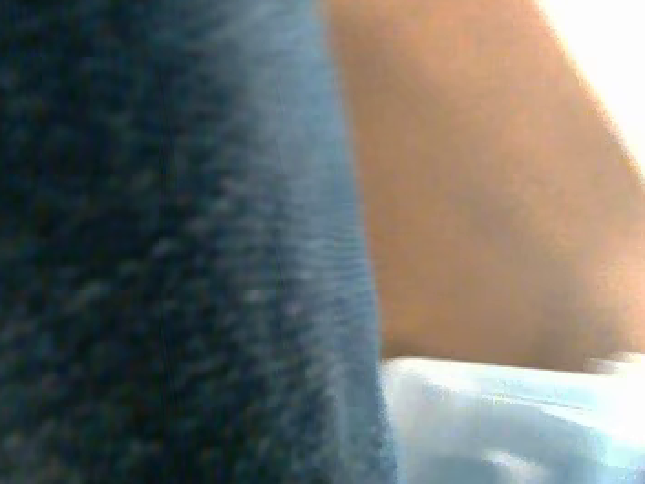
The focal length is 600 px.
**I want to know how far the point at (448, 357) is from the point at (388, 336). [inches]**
2.2 inches

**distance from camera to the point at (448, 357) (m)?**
0.352 meters

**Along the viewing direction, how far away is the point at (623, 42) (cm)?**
45.8 centimeters

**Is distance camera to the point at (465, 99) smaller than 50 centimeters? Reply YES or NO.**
YES

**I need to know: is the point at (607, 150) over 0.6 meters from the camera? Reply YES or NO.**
NO

